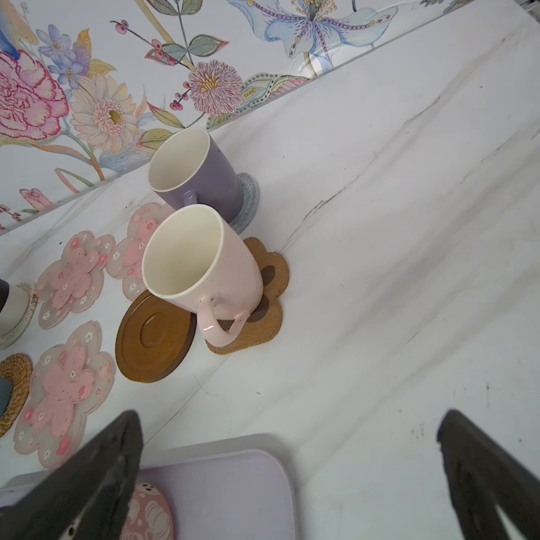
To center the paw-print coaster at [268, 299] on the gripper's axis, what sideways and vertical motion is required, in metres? Left: 0.016 metres, down: 0.095 metres.
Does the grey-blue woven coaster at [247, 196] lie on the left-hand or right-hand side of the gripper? Left.
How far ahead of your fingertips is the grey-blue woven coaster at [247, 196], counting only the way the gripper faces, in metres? About 0.324 metres.
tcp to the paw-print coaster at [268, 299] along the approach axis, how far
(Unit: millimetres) About 202 millimetres.
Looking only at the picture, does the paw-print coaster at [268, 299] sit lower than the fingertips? No.
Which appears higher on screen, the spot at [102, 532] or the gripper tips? The gripper tips.
